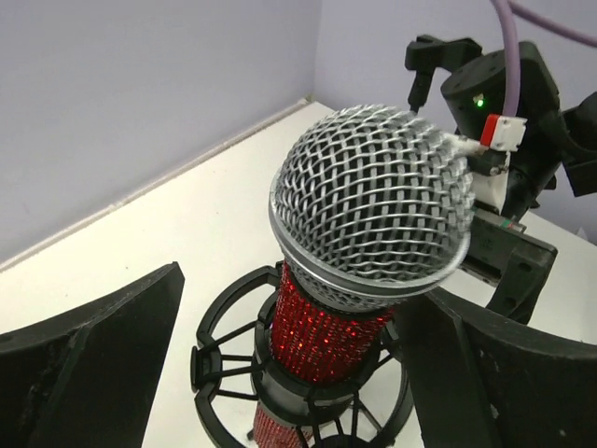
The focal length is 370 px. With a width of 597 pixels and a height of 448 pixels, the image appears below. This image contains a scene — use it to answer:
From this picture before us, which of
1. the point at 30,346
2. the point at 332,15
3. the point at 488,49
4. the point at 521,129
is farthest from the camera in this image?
the point at 332,15

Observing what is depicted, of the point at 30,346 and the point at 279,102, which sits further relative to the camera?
the point at 279,102

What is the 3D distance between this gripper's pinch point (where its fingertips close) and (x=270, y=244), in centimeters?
45.1

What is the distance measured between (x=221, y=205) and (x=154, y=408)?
0.338 m

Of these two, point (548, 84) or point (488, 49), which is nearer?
point (548, 84)

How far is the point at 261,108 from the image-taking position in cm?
82.4

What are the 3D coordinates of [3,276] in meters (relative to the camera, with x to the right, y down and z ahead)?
(-0.431, 0.070, 0.523)

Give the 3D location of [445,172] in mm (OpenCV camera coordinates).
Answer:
(34, -13, 86)

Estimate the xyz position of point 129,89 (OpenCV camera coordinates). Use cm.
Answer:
(-26.3, -21.3, 55.5)

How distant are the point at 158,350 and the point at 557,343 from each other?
0.115 m

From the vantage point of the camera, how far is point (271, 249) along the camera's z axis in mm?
590

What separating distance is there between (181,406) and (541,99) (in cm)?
46.7

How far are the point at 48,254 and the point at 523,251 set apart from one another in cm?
61.9

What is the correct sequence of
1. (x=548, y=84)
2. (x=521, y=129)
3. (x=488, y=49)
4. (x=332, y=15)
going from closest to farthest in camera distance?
1. (x=521, y=129)
2. (x=548, y=84)
3. (x=488, y=49)
4. (x=332, y=15)

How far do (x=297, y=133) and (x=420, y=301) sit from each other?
740 millimetres

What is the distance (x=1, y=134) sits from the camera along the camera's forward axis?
0.456 meters

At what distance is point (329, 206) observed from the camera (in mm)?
86

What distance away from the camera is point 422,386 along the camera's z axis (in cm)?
11.2

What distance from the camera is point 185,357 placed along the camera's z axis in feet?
1.525

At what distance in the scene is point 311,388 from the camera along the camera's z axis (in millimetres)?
141

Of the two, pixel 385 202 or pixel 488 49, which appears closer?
pixel 385 202

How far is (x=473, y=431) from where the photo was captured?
0.080 meters

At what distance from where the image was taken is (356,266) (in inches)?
3.47

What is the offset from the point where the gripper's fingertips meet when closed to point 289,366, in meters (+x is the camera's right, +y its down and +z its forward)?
(0.002, 0.035, -0.008)

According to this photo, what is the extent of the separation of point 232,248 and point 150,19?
35.9 cm

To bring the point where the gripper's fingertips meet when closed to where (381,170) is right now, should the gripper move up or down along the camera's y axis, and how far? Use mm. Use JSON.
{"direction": "up", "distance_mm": 32}

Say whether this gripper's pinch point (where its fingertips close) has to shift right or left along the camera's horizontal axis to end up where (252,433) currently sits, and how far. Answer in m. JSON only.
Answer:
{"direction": "left", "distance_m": 0.048}
